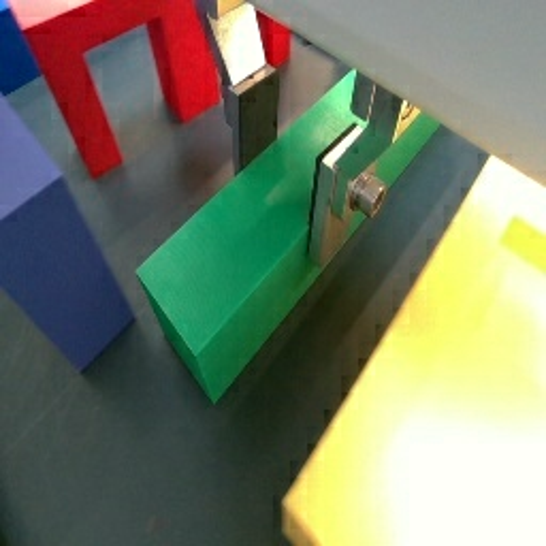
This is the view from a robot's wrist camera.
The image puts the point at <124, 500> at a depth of 124 mm.
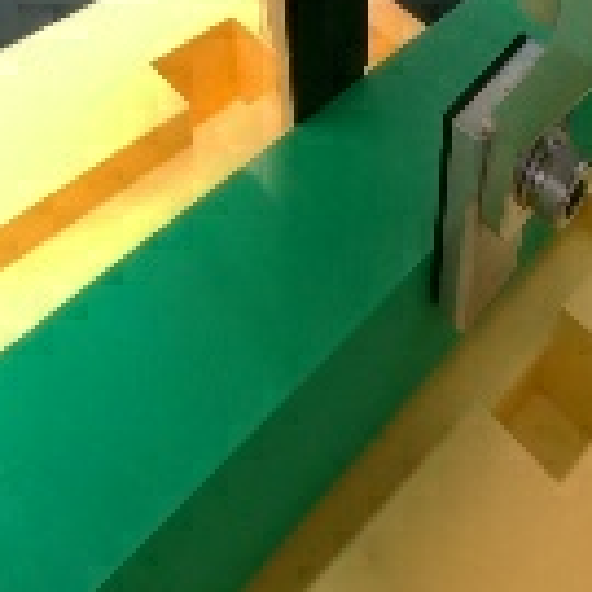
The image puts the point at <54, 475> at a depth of 105 mm.
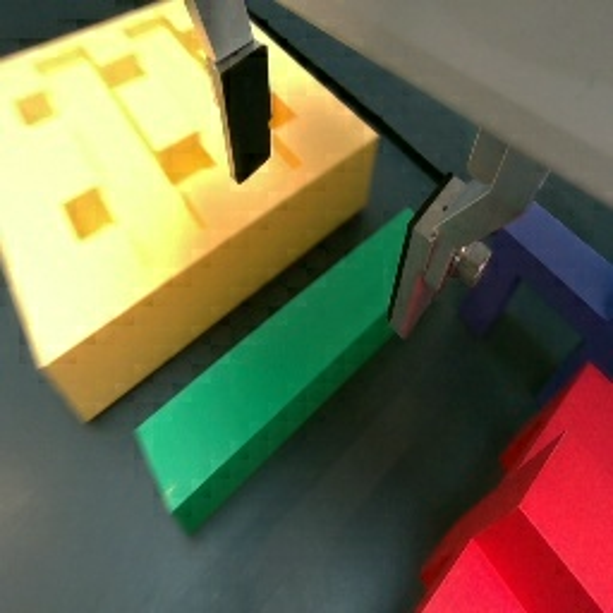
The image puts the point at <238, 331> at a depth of 250 mm.
